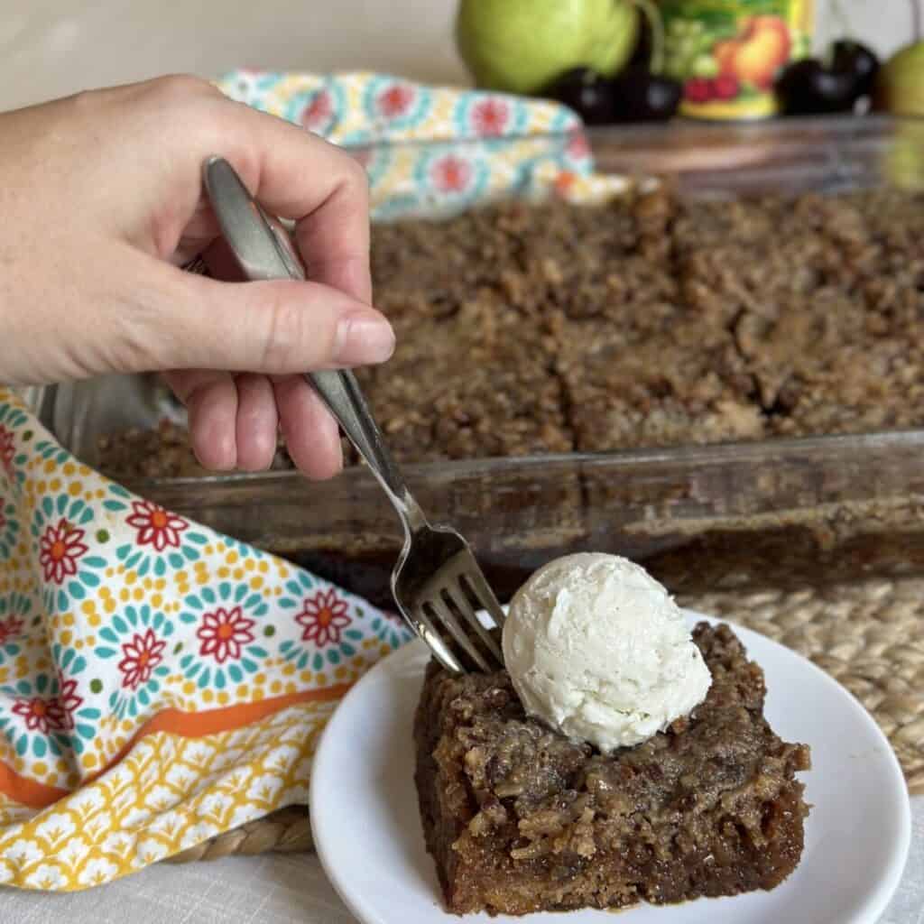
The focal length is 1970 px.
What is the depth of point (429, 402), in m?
0.569
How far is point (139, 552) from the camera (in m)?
0.486
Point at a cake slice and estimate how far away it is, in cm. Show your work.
Pixel: (605, 806)
Edges: (420, 803), (802, 792)
Apparent size = sqrt((802 - 420)^2 + (803 - 792)^2) = 382 px
True size: about 8.0 cm
Distance = focal length * true size / apparent size = 1970 * 8.0 / 382 = 41.3 cm
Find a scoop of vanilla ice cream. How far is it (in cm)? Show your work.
Pixel: (603, 651)
Edges: (522, 587), (686, 714)
Apparent size = sqrt((686 - 522)^2 + (714 - 587)^2) = 207 px
True size: about 4.4 cm
Distance = focal length * true size / apparent size = 1970 * 4.4 / 207 = 41.9 cm
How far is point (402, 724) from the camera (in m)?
0.462
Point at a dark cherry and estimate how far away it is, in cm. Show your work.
Pixel: (815, 88)
Edges: (776, 86), (858, 94)
Apparent size = sqrt((858 - 776)^2 + (94 - 86)^2) = 82 px
True size: about 3.1 cm
Distance = focal length * true size / apparent size = 1970 * 3.1 / 82 = 74.5 cm
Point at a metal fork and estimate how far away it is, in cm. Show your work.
Pixel: (429, 549)
Edges: (215, 157), (488, 670)
Apparent size = sqrt((488 - 215)^2 + (670 - 157)^2) = 581 px
True size: about 13.5 cm
Distance = focal length * true size / apparent size = 1970 * 13.5 / 581 = 45.8 cm
